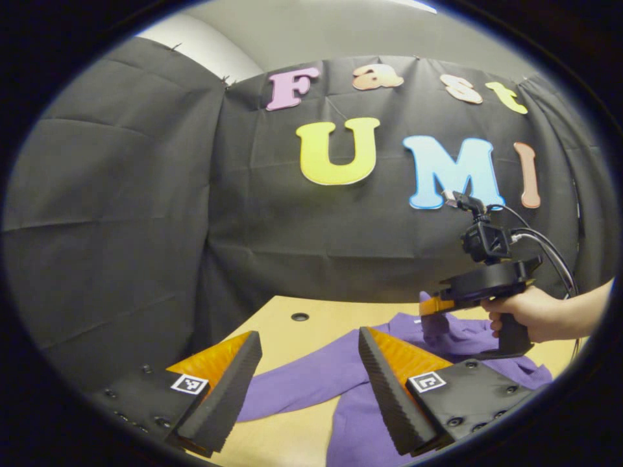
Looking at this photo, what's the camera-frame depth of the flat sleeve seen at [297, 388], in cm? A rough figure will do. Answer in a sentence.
Relative to the camera, the flat sleeve seen at [297, 388] sits at a depth of 28 centimetres.
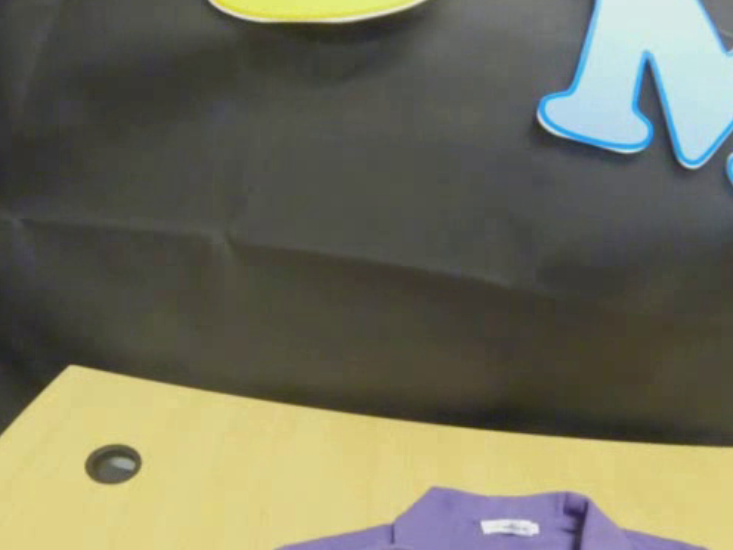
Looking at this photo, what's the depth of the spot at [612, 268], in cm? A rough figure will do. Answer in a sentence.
Relative to the camera, the spot at [612, 268] sits at a depth of 46 centimetres.
